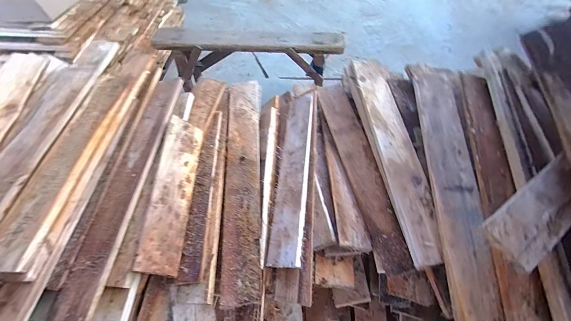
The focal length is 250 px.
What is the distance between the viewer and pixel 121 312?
403 millimetres

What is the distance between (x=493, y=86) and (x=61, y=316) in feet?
2.83

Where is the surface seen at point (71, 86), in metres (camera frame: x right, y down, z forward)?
(-0.463, -0.161, 0.549)

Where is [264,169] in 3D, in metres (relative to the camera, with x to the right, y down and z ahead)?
(-0.049, 0.022, 0.583)

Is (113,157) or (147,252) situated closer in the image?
(147,252)

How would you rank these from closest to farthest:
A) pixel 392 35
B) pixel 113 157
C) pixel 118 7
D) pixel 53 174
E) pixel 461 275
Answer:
pixel 461 275 < pixel 53 174 < pixel 113 157 < pixel 118 7 < pixel 392 35

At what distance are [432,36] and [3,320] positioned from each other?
273.4 centimetres

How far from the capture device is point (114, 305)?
1.347 feet

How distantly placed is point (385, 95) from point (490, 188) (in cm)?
29.2

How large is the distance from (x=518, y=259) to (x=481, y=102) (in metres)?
0.32

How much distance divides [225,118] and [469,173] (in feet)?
1.77

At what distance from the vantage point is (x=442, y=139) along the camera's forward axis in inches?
19.88

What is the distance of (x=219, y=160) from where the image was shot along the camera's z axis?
576 millimetres

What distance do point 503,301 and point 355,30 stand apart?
2.31 m

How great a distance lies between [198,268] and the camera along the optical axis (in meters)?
0.45

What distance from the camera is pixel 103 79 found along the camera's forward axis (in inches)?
22.80

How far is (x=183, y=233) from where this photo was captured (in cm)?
47.6

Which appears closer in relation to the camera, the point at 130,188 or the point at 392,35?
the point at 130,188

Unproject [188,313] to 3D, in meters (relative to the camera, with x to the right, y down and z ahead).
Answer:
(-0.176, 0.278, 0.461)

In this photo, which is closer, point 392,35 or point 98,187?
point 98,187

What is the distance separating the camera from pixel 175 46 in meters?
1.34

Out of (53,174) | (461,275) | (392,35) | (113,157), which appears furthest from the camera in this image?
(392,35)

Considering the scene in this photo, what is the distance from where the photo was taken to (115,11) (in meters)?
1.25
